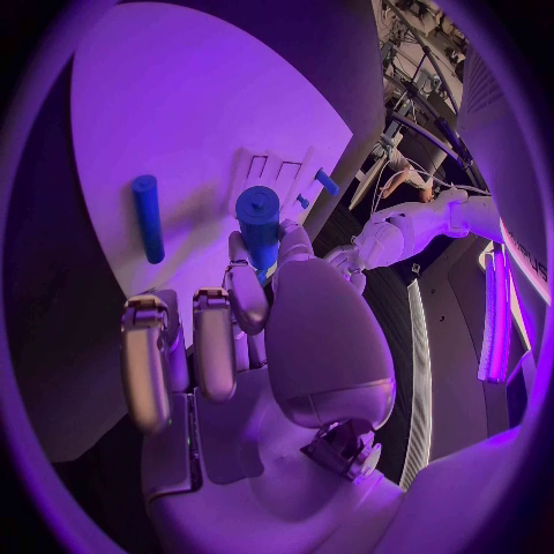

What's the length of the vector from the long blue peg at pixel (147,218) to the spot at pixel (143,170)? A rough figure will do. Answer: About 2 centimetres.
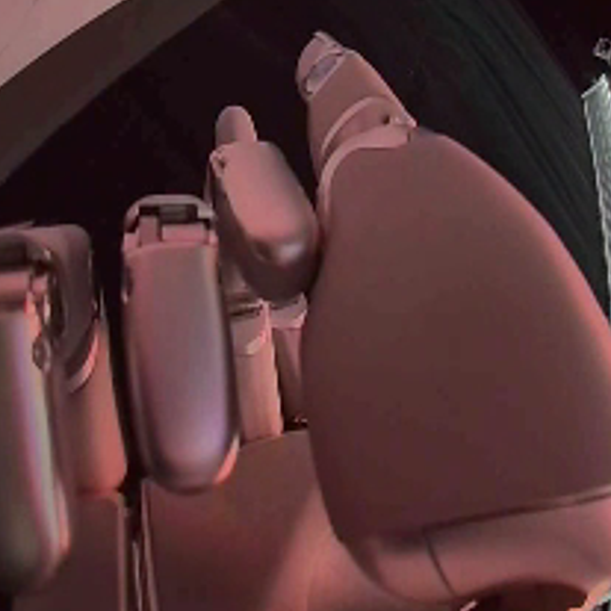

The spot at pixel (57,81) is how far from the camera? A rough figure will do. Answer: About 24 centimetres.
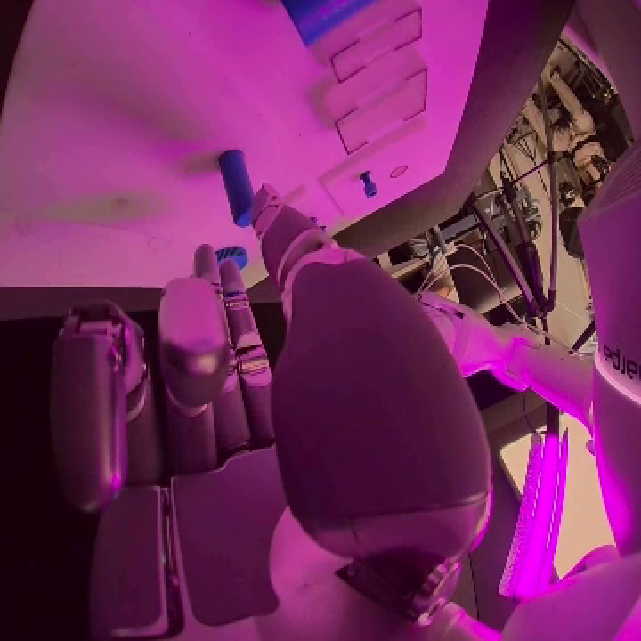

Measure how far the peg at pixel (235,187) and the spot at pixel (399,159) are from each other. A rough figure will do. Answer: About 19 centimetres.
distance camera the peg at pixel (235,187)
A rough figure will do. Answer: About 12 centimetres.
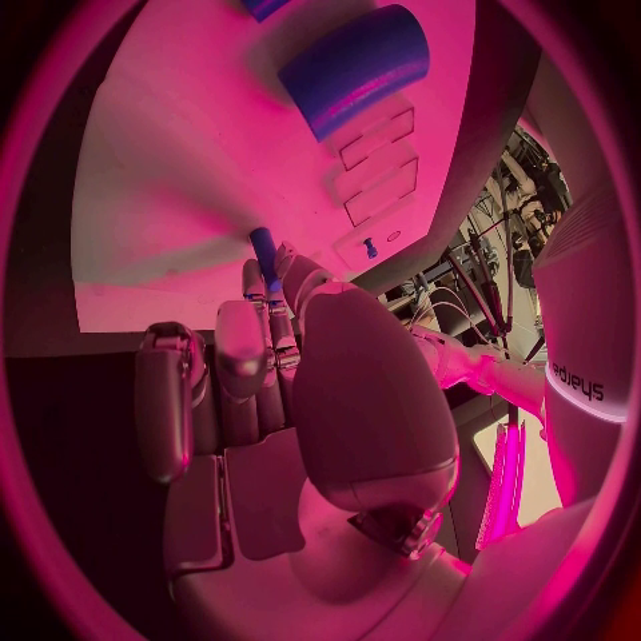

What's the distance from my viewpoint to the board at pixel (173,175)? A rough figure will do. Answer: About 7 centimetres.
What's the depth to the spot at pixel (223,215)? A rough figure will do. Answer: About 11 centimetres.
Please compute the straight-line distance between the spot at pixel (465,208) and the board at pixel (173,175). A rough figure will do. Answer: About 44 centimetres.
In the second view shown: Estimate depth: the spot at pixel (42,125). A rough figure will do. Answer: About 26 centimetres.
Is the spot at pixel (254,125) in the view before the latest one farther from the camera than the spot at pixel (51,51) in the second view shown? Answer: No.
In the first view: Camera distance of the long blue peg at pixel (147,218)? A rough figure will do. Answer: About 7 centimetres.
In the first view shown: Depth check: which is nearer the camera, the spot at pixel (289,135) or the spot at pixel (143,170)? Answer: The spot at pixel (143,170).
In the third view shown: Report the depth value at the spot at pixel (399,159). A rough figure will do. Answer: About 23 centimetres.
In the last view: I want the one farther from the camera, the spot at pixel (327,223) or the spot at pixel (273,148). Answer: The spot at pixel (327,223).
